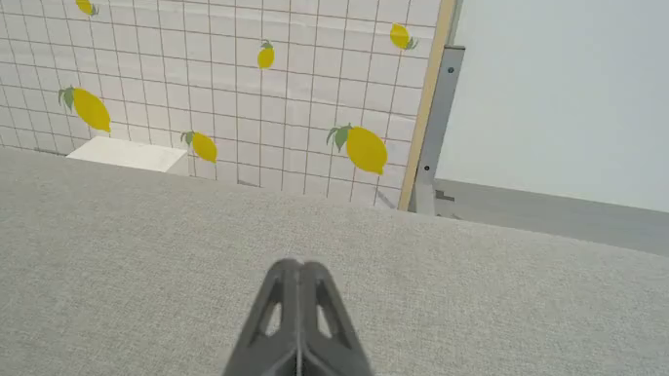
lens-to-point at x=57, y=286 distance ... 29 centimeters
viewer distance to the point at x=429, y=221 ... 44 centimeters
camera proximity the point at x=490, y=170 vs the point at x=165, y=201 ... the point at x=165, y=201
depth reading for the point at x=582, y=137 ... 106 centimeters
camera-to-point at x=470, y=176 distance ... 114 centimeters
the point at x=272, y=33 distance from lens ... 86 centimeters
distance the point at x=272, y=33 to the point at x=490, y=170 ... 58 centimeters
Euclidean distance the point at x=57, y=286 to the point at x=165, y=201 ... 13 centimeters
